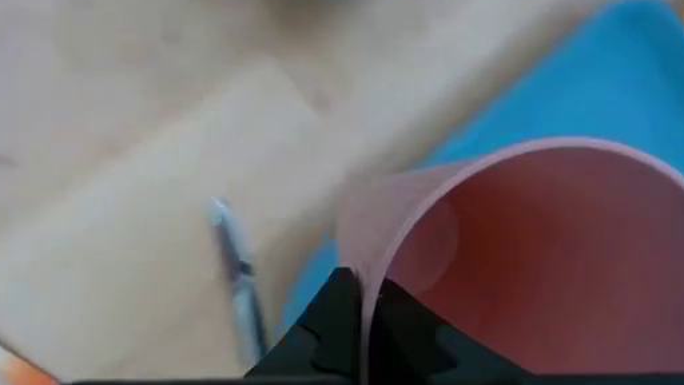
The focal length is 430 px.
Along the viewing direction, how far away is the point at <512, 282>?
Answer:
approx. 14.7 centimetres
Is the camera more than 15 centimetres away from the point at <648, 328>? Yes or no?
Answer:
no
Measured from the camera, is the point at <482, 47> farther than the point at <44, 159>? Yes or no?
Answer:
yes
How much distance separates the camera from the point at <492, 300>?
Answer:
approx. 15.1 centimetres
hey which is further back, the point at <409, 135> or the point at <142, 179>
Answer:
the point at <409, 135>
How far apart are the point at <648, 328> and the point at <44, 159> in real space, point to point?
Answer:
approx. 26.7 centimetres
